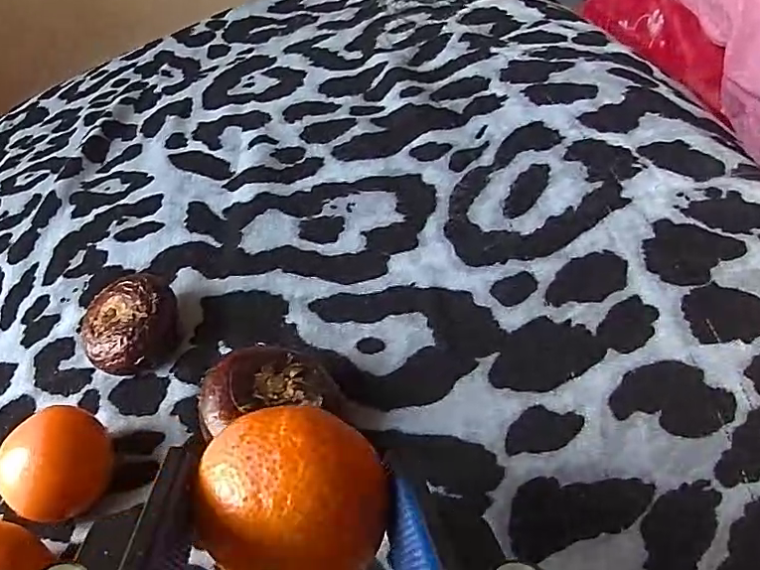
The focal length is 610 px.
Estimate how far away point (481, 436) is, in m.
0.160
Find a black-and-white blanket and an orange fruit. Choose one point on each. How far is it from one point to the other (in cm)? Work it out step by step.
Black-and-white blanket: at (407, 169), depth ≈ 25.1 cm
Orange fruit: at (292, 487), depth ≈ 10.3 cm
Difference across the image ≈ 10.2 cm
Depth difference = 25.1 - 10.3 = 14.8 cm
Distance = √(difference across the image² + depth difference²) = √(10.2² + 14.8²) = 18.0 cm
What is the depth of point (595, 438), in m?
0.145
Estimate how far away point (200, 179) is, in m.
0.302
